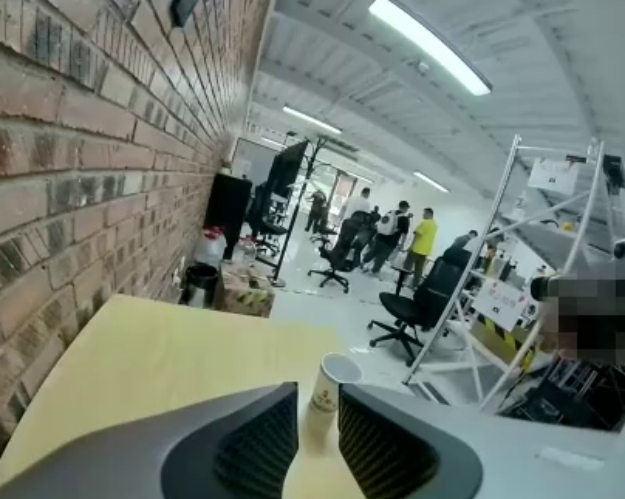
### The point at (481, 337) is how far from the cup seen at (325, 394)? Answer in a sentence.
As the crow flies, the cup seen at (325, 394) to the point at (481, 337) is 1.48 m.

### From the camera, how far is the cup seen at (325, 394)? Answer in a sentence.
Looking through the camera, the cup seen at (325, 394) is about 0.35 m away.

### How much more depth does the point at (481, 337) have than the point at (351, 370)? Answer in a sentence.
The front-to-back separation from the point at (351, 370) back to the point at (481, 337) is 0.91 m.

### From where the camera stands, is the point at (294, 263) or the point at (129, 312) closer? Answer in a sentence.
Between the point at (294, 263) and the point at (129, 312), the lens is nearest to the point at (129, 312).

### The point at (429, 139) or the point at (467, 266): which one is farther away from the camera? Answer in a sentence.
Of the point at (429, 139) and the point at (467, 266), the one farther from the camera is the point at (429, 139).

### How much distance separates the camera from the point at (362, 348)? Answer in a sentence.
In this image, the depth of the point at (362, 348) is roughly 1.93 m.

